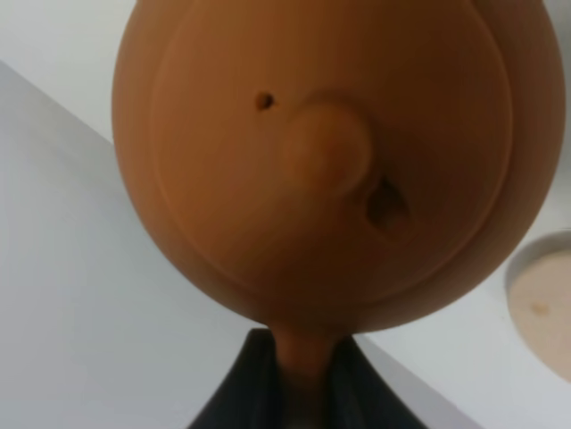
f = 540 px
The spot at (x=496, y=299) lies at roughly 27.0 cm from the camera.
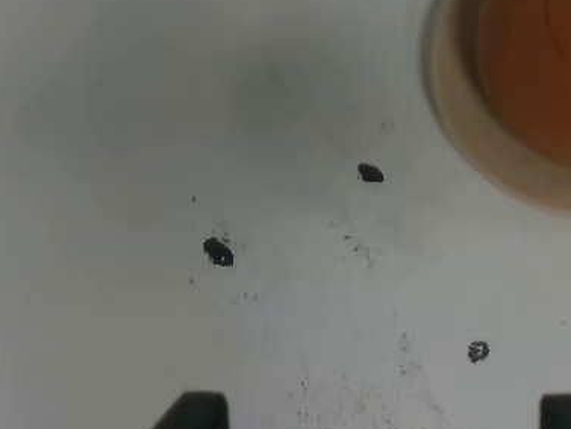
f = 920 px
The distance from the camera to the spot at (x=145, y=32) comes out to 34.0 cm.
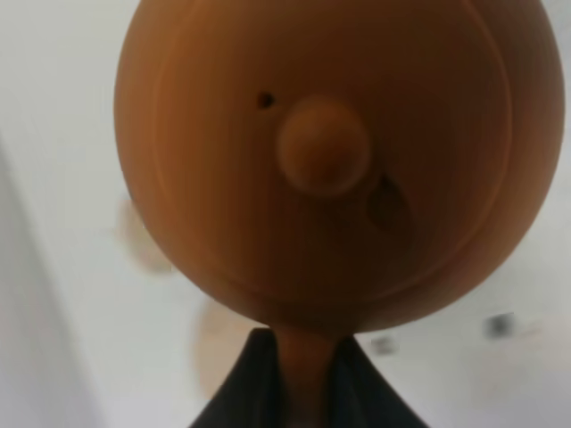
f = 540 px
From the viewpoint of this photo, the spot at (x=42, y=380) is 51.2 cm away.
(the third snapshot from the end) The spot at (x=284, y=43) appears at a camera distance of 8.4 cm.
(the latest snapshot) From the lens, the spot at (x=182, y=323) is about 38.0 cm away.
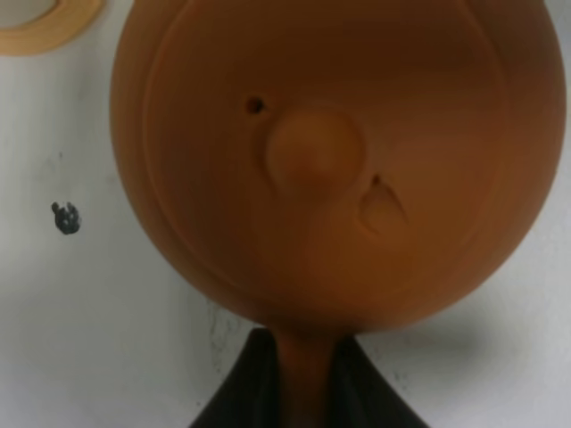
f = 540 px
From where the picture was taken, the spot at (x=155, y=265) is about 17.6 cm away.
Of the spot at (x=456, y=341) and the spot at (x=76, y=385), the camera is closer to the spot at (x=456, y=341).
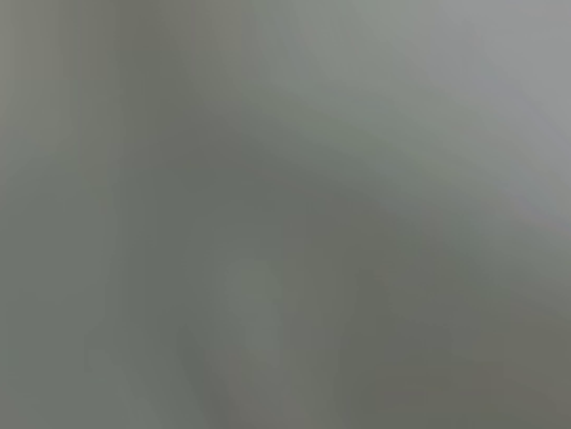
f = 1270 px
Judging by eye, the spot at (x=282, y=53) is 20.3 cm from the camera.
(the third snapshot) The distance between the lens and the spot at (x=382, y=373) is 29.5 cm.
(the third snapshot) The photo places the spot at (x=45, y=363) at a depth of 50.3 cm.
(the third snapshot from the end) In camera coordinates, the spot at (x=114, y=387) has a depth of 44.7 cm.
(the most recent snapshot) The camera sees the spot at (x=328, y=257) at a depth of 19.3 cm.
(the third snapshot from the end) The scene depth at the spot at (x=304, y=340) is 10.0 cm.
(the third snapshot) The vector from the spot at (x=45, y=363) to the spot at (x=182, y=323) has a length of 20.2 cm.
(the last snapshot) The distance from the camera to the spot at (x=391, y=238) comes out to 19.3 cm.
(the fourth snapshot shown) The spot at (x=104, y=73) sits 17.0 cm from the camera.
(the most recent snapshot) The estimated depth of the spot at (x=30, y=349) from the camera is 19.2 cm.
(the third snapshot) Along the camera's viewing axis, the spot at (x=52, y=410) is 51.6 cm out.
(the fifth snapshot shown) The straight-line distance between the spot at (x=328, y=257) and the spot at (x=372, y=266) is 0.7 cm.
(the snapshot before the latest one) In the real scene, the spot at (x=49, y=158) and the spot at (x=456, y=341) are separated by 14.0 cm, point to point.
